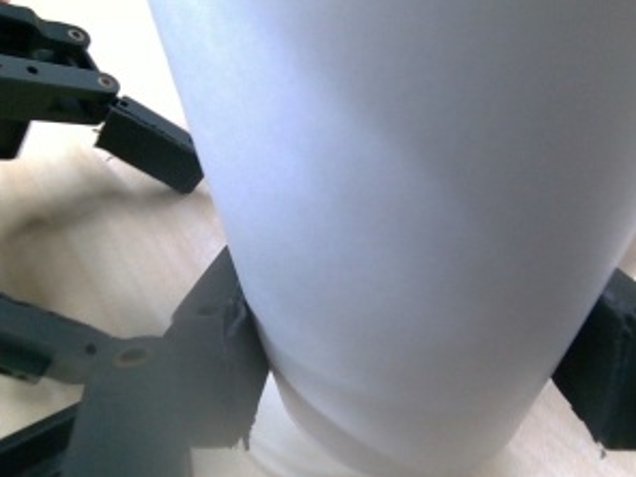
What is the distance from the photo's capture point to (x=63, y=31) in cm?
17.8

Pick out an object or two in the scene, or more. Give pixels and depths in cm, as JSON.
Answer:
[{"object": "plain white paper cup", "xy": [443, 196], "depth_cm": 4.1}]

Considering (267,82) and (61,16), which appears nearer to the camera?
(267,82)

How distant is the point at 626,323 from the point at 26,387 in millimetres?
168

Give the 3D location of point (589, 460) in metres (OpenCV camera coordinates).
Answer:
(0.074, 0.060, 0.120)

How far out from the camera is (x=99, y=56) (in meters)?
0.30

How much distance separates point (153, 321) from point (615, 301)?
14.4 cm

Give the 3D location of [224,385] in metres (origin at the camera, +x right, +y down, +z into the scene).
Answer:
(-0.014, 0.022, 0.073)

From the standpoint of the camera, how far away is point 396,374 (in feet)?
0.21

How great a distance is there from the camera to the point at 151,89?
0.898 ft

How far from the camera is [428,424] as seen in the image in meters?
0.07

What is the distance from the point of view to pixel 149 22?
336mm

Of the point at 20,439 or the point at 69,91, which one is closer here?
the point at 20,439

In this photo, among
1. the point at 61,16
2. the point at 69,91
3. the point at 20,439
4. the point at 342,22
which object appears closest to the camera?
the point at 342,22

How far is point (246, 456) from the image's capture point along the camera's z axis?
0.13m

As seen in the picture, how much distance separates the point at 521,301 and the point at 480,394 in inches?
0.84

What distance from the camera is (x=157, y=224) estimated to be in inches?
7.88

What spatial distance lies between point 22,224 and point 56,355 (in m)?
0.11
